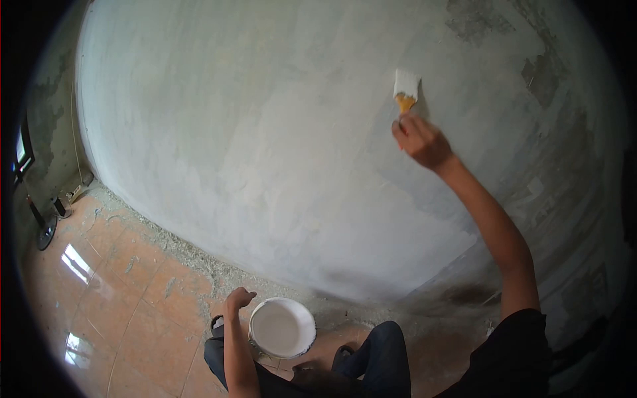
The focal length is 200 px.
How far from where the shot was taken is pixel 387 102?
41.0 centimetres

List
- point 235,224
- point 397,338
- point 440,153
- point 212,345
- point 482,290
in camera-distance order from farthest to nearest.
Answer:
1. point 482,290
2. point 235,224
3. point 397,338
4. point 212,345
5. point 440,153

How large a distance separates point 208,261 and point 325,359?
832 mm

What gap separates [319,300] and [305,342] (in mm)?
357

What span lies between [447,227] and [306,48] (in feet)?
2.219

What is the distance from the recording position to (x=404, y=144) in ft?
1.041

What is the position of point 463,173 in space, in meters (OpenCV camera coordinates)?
(0.239, -0.039, 0.296)

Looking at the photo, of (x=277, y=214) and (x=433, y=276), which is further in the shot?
(x=433, y=276)

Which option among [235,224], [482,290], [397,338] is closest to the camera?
[397,338]

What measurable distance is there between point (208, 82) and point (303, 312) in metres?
0.955

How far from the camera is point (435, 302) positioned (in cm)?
100.5

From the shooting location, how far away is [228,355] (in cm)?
31.9

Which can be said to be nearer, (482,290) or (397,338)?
(397,338)

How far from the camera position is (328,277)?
0.916 meters

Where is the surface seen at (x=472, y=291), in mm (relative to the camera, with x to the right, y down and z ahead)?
(911, 598, 923)

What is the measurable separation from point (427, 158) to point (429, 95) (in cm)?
18.3

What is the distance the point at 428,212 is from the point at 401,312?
0.914m

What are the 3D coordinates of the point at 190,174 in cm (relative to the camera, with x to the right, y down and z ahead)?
(-50.4, -7.9, 63.6)

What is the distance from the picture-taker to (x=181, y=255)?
90.6cm

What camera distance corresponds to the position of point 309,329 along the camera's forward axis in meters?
0.768

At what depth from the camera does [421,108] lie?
15.78 inches

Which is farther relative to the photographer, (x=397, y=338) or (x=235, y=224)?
(x=235, y=224)

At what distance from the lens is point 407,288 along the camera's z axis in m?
0.897
